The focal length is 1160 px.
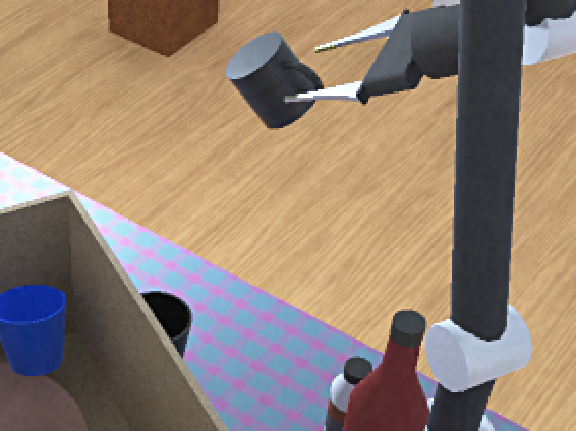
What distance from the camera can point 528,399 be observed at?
238.0 cm

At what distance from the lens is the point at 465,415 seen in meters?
1.241

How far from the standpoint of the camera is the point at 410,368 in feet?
3.481

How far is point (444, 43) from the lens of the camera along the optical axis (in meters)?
1.206

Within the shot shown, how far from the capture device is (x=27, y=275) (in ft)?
4.251

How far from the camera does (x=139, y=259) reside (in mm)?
1509
